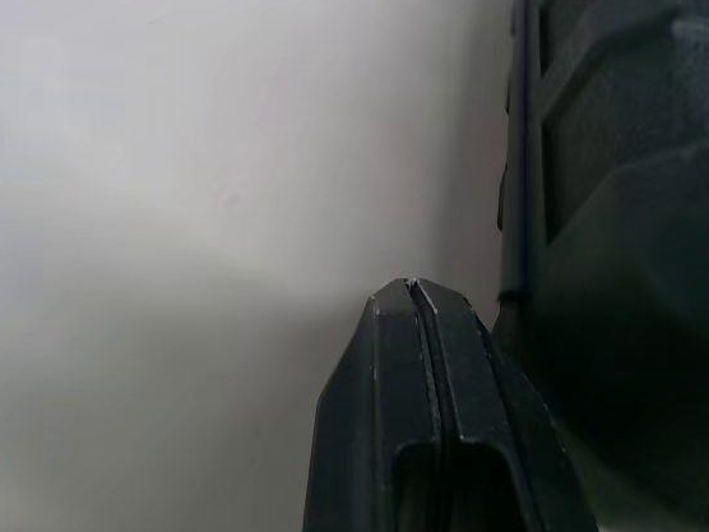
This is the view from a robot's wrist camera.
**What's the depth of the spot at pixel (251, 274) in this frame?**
It's 10.6 cm away.

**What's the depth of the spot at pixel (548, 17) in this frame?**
It's 11.9 cm away.

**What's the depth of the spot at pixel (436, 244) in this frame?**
It's 11.6 cm away.

